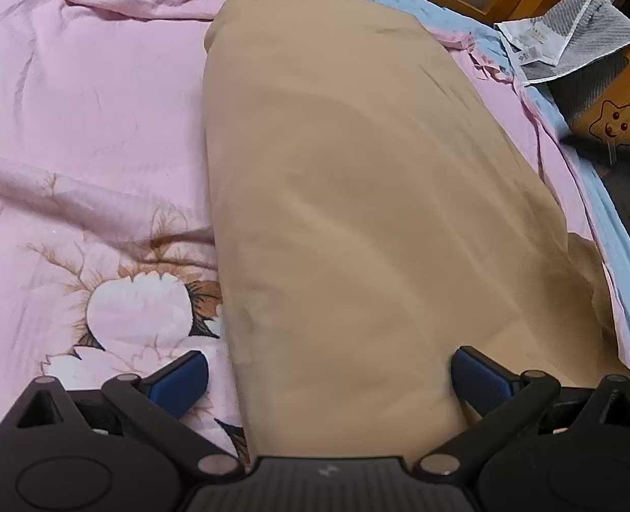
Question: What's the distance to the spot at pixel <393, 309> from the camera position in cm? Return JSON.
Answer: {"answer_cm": 13.1}

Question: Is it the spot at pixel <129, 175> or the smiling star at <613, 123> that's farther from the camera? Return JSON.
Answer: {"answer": "smiling star at <613, 123>"}

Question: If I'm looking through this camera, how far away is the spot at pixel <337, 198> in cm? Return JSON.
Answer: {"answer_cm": 14.7}

